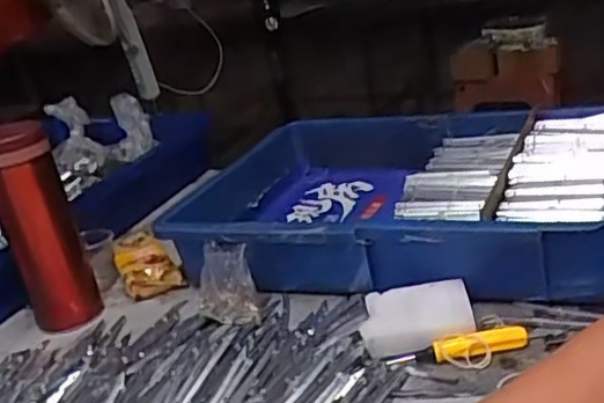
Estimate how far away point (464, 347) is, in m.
0.514
